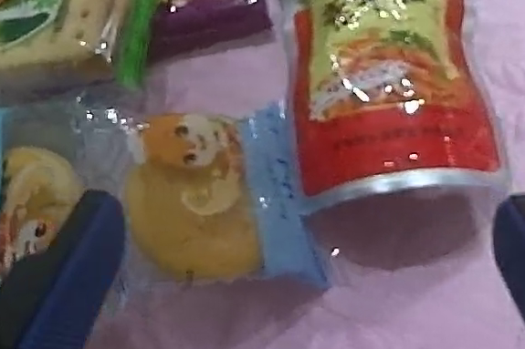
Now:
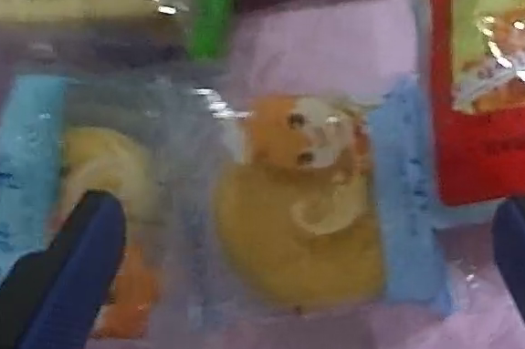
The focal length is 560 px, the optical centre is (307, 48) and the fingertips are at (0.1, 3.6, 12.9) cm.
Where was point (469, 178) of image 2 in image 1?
[323, 171]
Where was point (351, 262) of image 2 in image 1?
[234, 241]
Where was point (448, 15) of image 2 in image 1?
[309, 48]
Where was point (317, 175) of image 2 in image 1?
[199, 171]
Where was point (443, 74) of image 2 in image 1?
[303, 93]
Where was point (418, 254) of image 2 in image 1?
[289, 234]
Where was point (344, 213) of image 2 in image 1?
[223, 200]
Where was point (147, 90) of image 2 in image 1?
[66, 113]
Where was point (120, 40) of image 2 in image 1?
[55, 83]
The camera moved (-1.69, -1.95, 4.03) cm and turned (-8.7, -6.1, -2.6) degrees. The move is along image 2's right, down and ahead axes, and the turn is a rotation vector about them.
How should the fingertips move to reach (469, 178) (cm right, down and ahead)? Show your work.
Match in image 1: (323, 171)
Lens distortion: small
Without the rotation = (323, 171) rotated by (8.7, 6.1, 2.6) degrees = (379, 87)
Disparity in y = 87 − 178 = -91 px
Pixels from centre = 87 − 48 = 39 px
Depth = (focal length × move down − pixels from centre × move ahead) / disparity = (560 × (-1.95) − 39 × 4.03) / (-91) = (-1092 − 157.17) / (-91) = -1249.17 / (-91) = 13.7 cm
Right of the camera ≈ 4.2 cm
Down from the camera ≈ 3.3 cm
From the fingertips = (right, down, depth) − fingertips = (4.2, 3.3, 13.7) − (0.1, 3.6, 12.9) = (4.1, -0.3, 0.8) cm
Would the fingertips close on that exact spot? maybe
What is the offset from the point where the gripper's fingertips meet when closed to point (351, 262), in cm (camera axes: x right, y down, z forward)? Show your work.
Match in image 1: (234, 241)
Lens distortion: significant, but it mostly cancels in the depth
Without the rotation = (234, 241) rotated by (8.7, 6.1, 2.6) degrees = (289, 147)
Disparity in y = 147 − 262 = -115 px
Pixels from centre = 147 − 48 = 99 px
Depth = (focal length × move down − pixels from centre × move ahead) / disparity = (560 × (-1.95) − 99 × 4.03) / (-115) = (-1092 − 398.97) / (-115) = -1490.97 / (-115) = 13.0 cm
Right of the camera ≈ 1.1 cm
Down from the camera ≈ 5.3 cm
From the fingertips = (right, down, depth) − fingertips = (1.1, 5.3, 13.0) − (0.1, 3.6, 12.9) = (1.0, 1.7, 0.1) cm
Would the fingertips close on that exact spot? maybe
